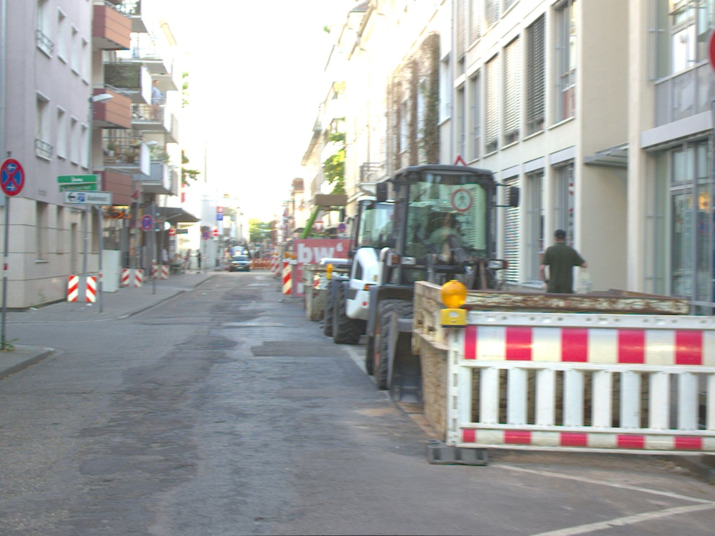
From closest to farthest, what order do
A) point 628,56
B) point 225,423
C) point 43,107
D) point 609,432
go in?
point 609,432 → point 225,423 → point 628,56 → point 43,107

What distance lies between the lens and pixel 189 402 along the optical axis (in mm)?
15158

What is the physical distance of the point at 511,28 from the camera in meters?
37.7

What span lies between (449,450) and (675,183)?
1315cm

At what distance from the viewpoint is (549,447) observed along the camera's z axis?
38.2ft

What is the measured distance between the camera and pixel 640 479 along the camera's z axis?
34.1ft

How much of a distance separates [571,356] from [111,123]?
45316 mm

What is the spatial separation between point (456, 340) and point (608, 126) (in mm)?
16313

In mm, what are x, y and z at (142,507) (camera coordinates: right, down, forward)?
(-1228, 1357, 8733)

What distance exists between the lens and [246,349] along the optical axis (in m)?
22.9

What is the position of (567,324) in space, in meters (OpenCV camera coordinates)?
(1.50, 0.41, 11.00)

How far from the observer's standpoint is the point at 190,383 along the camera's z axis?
678 inches

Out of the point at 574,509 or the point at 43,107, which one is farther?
the point at 43,107

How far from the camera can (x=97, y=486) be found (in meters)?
9.67

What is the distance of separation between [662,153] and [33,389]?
1078cm

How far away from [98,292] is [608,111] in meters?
21.6

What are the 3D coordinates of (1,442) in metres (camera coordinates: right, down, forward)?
(-2.80, 1.36, 12.00)

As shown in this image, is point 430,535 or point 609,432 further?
point 609,432

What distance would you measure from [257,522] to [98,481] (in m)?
1.92

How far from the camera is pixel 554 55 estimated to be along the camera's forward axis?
3286 cm

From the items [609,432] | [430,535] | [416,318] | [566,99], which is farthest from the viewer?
[566,99]

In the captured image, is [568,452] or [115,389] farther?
[115,389]

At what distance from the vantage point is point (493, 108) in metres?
41.5
